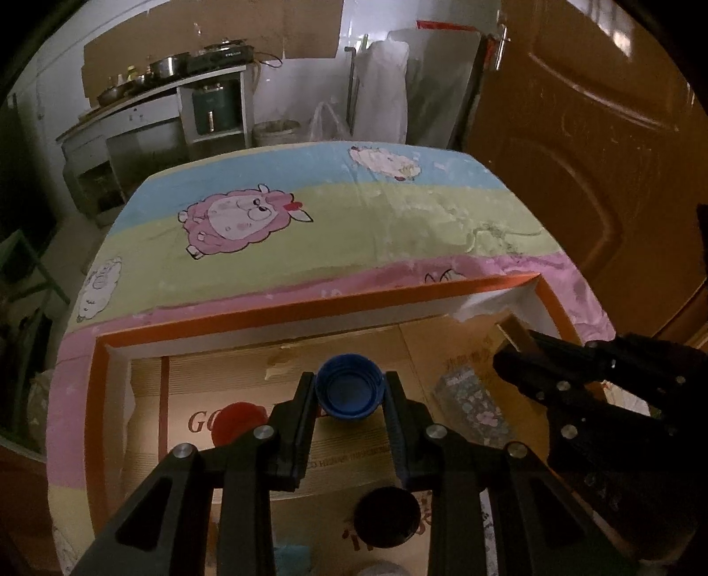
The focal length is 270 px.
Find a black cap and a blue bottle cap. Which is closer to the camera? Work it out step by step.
Black cap: at (387, 516), depth: about 9.0 cm
Blue bottle cap: at (349, 392), depth: about 11.4 cm
Compare the depths: 9.0 < 11.4
Answer: black cap
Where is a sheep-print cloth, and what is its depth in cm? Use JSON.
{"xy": [336, 212], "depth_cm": 23.1}
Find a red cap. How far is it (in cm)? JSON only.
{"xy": [236, 418], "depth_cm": 11.2}
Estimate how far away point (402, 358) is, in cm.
15.1
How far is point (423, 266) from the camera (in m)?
0.197
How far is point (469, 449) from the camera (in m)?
0.063
